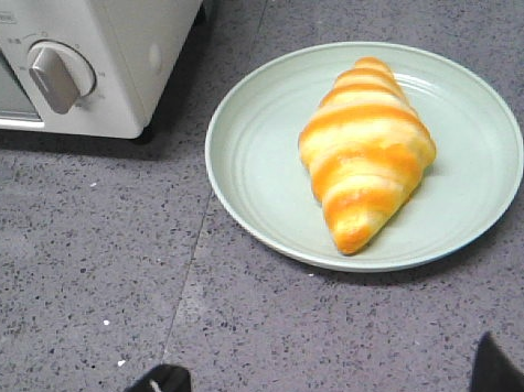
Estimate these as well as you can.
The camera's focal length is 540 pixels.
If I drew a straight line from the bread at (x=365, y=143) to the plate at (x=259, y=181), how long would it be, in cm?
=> 7.9 centimeters
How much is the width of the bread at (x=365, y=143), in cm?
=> 7.4 centimeters
